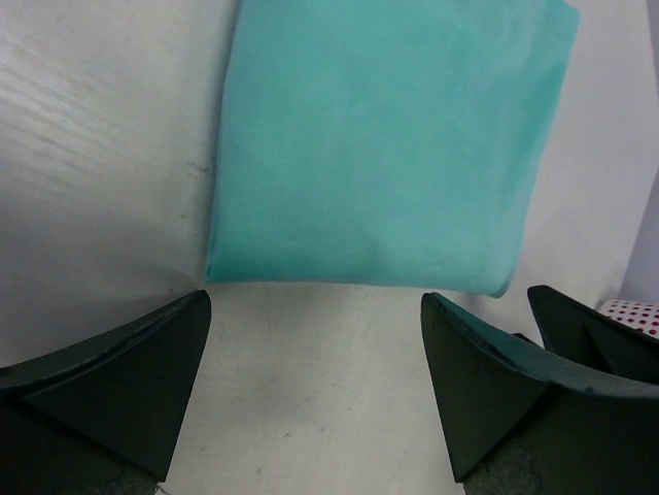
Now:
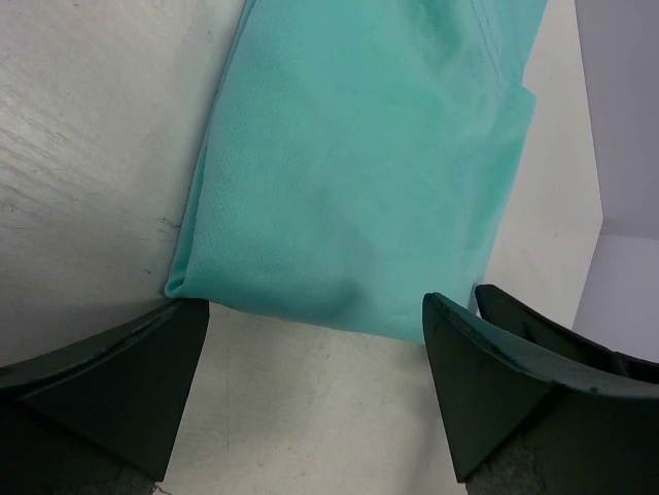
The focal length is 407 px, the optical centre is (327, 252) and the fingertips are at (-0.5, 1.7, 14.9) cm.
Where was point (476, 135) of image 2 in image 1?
[510, 66]
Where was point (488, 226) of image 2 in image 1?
[528, 164]
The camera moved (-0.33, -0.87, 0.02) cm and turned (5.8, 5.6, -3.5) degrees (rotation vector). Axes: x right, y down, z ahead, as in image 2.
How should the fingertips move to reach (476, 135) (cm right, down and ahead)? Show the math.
In image 1: (510, 66)
Lens distortion: too large to triangulate
Estimated depth ≈ 25.5 cm
Right of the camera = (x - centre x) * depth / focal length = (476 - 327) * 25.5 / 407 = 9.3 cm
Down from the camera = (y - centre y) * depth / focal length = (135 - 252) * 25.5 / 407 = -7.3 cm
From the fingertips = (right, down, depth) - fingertips = (9.3, -7.3, 25.5) - (-0.5, 1.7, 14.9) = (9.8, -9.0, 10.6) cm
Between the fingers? no
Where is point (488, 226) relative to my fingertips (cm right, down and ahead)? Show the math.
In image 1: (528, 164)
Lens distortion: small
With the camera's turn undone = (528, 164) rotated by (-5.8, -5.6, 3.5) degrees = (482, 220)
Shift in x = 482 - 488 = -6 px, too small to triangulate
Estimated depth ≈ 29.1 cm
Right of the camera = (x - centre x) * depth / focal length = (488 - 327) * 29.1 / 407 = 11.5 cm
Down from the camera = (y - centre y) * depth / focal length = (226 - 252) * 29.1 / 407 = -1.9 cm
From the fingertips = (right, down, depth) - fingertips = (11.5, -1.9, 29.1) - (-0.5, 1.7, 14.9) = (12.0, -3.6, 14.2) cm
Between the fingers? no
